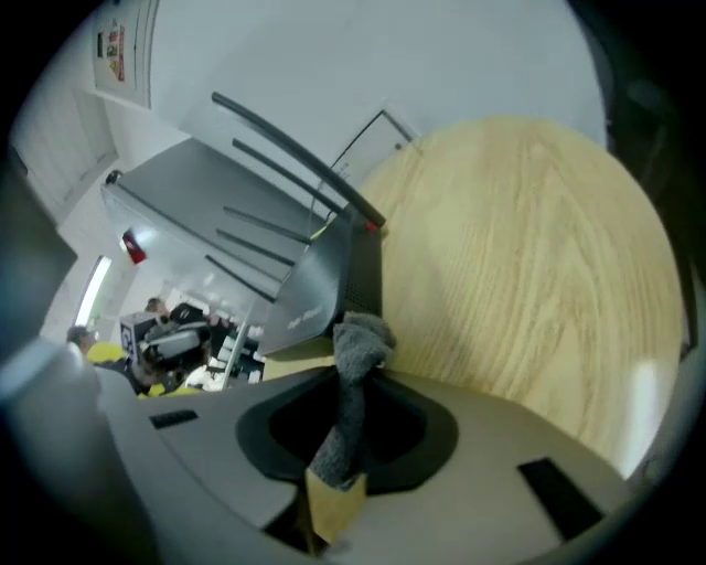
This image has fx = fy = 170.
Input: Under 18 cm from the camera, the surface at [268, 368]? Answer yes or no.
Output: no
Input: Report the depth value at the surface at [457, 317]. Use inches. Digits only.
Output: 3.4
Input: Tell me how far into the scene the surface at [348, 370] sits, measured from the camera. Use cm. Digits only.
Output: 9.6
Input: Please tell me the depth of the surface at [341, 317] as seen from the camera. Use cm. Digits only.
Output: 11.9
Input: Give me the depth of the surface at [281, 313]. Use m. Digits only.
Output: 0.216
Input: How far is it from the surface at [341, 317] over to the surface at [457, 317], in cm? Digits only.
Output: 7.7
